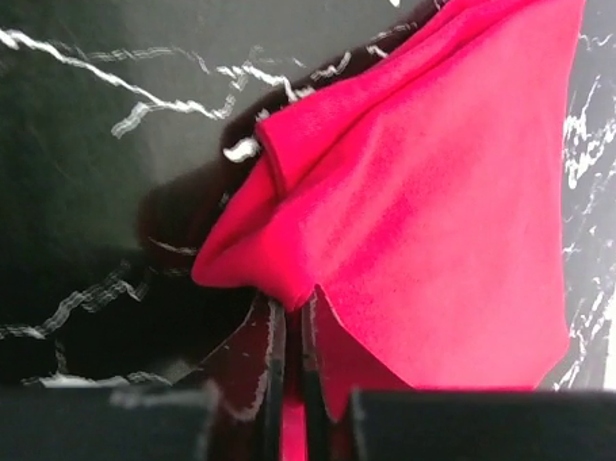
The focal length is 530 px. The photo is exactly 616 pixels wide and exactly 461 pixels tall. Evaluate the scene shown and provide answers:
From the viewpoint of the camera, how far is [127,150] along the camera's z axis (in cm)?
11.6

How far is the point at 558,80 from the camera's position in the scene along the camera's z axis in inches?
9.43

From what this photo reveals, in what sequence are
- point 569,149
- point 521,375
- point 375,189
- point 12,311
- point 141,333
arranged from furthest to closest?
1. point 569,149
2. point 521,375
3. point 375,189
4. point 141,333
5. point 12,311

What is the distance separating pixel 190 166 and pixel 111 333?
0.142ft

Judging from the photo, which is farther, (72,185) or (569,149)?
(569,149)

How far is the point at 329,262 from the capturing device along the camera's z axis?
0.14 m

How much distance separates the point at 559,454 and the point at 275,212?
0.10m

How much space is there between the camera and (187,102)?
4.95 inches

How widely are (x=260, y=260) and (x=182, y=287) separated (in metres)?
0.03

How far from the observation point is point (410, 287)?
181 mm

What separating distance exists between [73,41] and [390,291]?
0.380ft

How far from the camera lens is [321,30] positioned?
0.517 ft

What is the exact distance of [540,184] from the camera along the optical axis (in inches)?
10.09

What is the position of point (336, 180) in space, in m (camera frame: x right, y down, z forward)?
(0.007, -0.013, 0.141)

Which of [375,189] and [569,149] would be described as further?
[569,149]

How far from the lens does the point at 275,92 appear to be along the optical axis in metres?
0.15

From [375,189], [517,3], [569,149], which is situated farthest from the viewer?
[569,149]

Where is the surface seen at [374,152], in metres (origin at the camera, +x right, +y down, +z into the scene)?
(0.019, -0.023, 0.152)

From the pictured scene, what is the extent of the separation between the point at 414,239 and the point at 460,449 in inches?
5.85

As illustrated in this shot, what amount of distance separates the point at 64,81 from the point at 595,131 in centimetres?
41.9

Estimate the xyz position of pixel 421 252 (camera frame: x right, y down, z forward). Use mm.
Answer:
(39, 7, 183)

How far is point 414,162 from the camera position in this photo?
169 millimetres
